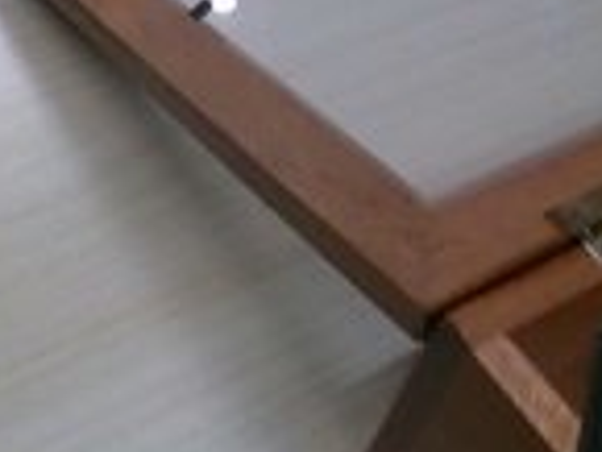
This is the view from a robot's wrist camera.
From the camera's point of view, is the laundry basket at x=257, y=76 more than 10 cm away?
No laundry basket in view.
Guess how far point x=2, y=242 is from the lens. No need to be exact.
~20 cm.
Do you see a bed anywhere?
No.
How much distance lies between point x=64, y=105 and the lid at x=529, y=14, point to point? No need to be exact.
~14 cm.
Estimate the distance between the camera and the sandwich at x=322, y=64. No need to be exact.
Not visible.
